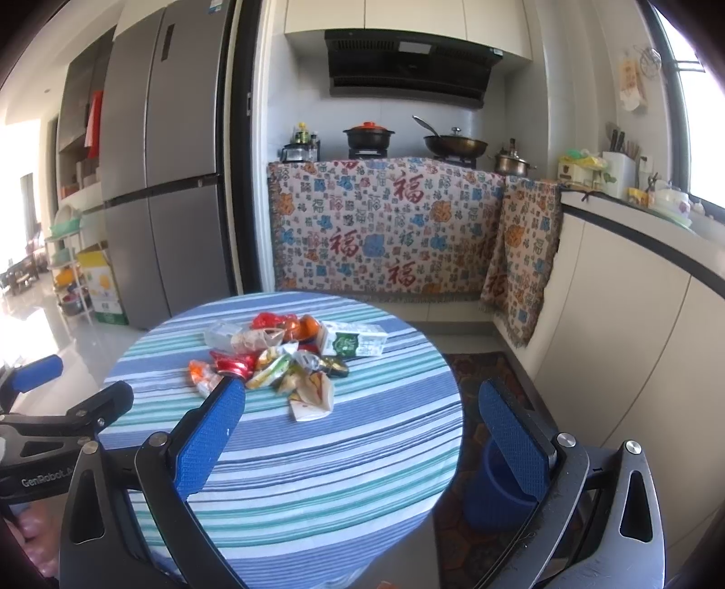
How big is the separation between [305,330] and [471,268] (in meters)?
0.882

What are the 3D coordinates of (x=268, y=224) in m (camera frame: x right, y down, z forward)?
(-0.373, -0.304, 1.057)

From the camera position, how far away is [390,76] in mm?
1130

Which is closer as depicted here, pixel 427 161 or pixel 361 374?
pixel 361 374

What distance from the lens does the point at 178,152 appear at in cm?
88.1

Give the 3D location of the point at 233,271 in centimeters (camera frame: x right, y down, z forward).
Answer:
(-55.5, -12.3, 112.3)

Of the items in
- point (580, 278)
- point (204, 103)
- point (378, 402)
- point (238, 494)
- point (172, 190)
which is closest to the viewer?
point (238, 494)

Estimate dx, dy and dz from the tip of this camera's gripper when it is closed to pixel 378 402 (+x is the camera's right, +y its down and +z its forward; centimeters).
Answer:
(2.5, 11.8, 27.1)

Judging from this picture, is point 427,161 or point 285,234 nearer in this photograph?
point 427,161

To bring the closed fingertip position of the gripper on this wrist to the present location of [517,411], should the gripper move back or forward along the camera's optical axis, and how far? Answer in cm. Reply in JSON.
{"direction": "back", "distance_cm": 5.0}

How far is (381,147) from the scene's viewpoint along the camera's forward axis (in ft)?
3.864

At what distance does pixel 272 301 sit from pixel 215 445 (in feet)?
2.069

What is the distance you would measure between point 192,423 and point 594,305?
0.870 m

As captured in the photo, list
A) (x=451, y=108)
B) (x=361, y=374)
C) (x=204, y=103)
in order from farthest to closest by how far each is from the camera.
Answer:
(x=451, y=108)
(x=204, y=103)
(x=361, y=374)

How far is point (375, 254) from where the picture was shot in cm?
112.0

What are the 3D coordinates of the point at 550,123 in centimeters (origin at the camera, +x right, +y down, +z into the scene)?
(87.7, -81.6, 87.8)

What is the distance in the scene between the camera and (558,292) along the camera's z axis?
0.763 m

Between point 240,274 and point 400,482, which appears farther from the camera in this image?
point 240,274

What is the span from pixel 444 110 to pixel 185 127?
1356 millimetres

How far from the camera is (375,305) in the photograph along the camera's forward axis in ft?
4.096

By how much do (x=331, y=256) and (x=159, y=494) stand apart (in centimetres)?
111.1

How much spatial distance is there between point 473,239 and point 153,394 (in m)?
1.163

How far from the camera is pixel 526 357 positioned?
3.114ft

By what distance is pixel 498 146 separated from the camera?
4.452 ft

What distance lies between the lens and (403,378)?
450 mm

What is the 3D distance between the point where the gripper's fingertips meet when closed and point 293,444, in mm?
260

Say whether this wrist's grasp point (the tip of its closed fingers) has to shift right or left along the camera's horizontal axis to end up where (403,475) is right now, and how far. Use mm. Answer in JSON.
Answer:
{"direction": "right", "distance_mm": 49}
